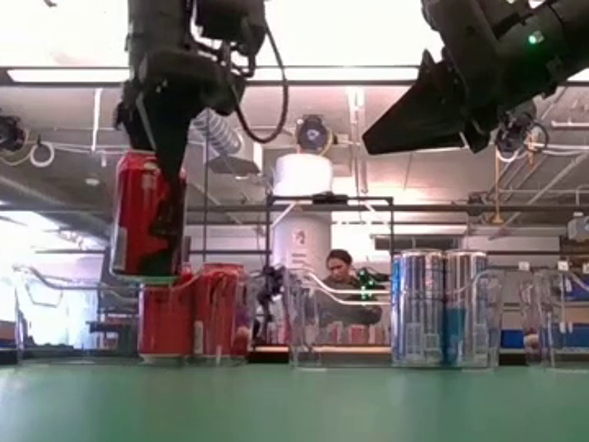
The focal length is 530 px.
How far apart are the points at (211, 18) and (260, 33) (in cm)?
5.1
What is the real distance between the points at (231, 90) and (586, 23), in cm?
34.2
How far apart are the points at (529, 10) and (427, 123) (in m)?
0.101
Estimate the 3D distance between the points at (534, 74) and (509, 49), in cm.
2.4
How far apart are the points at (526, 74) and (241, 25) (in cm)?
31.9
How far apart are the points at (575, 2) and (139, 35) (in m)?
0.382
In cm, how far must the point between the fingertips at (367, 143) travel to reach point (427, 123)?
5.5
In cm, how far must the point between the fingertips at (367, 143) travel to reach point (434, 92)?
6.4
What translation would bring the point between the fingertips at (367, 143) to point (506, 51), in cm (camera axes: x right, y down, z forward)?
9.6, -5.0, -4.9
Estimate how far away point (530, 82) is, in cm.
37.6
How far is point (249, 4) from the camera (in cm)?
54.2
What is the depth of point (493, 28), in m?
0.373
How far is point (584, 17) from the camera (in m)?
0.357
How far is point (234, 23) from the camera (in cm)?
54.3
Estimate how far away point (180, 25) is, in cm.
51.5
